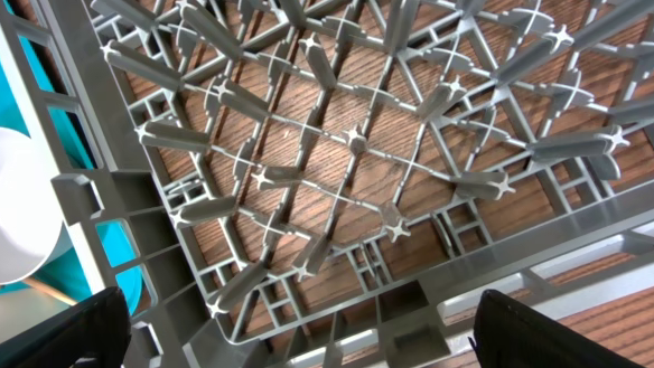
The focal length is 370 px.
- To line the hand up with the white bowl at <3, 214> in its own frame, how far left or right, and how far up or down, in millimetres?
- Left 262 millimetres / down 92 millimetres.
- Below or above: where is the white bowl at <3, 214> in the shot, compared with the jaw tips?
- Above.
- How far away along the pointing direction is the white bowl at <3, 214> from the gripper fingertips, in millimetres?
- About 199 millimetres.
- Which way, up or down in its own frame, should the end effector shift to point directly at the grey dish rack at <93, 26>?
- Up.
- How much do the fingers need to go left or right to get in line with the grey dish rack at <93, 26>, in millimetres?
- Left 171 millimetres.
